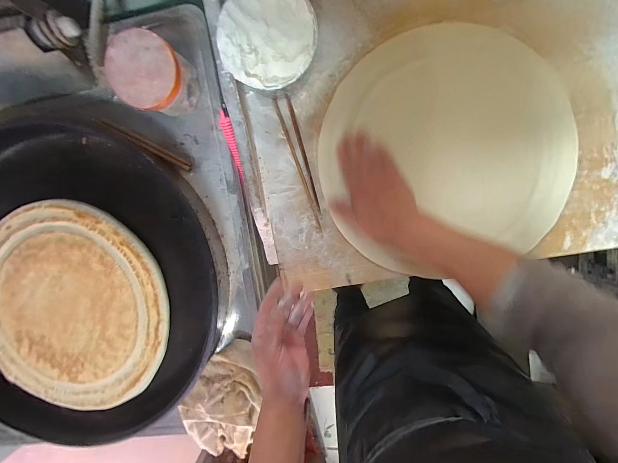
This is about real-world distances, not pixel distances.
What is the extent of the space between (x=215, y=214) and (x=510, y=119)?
1.646 ft

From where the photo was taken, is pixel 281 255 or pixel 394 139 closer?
pixel 394 139

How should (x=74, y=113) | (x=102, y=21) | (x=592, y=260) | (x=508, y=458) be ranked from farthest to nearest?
(x=592, y=260)
(x=74, y=113)
(x=102, y=21)
(x=508, y=458)

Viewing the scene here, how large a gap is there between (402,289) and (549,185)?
2.953 feet

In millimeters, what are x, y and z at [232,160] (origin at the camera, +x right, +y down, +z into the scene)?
(-129, -120, 456)

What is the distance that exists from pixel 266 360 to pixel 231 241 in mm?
220

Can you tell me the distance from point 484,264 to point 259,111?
0.393 metres

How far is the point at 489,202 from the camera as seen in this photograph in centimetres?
43.5

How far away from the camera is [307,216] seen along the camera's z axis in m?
0.459

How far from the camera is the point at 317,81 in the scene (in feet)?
1.410

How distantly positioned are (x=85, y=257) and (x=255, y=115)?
373 millimetres

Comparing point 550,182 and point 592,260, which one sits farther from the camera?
point 592,260

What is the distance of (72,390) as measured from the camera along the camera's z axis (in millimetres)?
494

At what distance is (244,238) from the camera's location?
476 mm

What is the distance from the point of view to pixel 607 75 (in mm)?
405

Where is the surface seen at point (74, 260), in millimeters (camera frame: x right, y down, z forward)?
(-402, 50, 464)

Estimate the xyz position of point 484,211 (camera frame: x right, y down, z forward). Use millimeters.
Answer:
(283, -33, 435)

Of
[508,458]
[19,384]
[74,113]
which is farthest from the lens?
[19,384]

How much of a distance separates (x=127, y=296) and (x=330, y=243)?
0.361 m

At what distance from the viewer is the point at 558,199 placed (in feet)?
1.371

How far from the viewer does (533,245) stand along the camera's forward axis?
16.68 inches

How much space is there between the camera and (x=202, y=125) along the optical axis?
17.79 inches
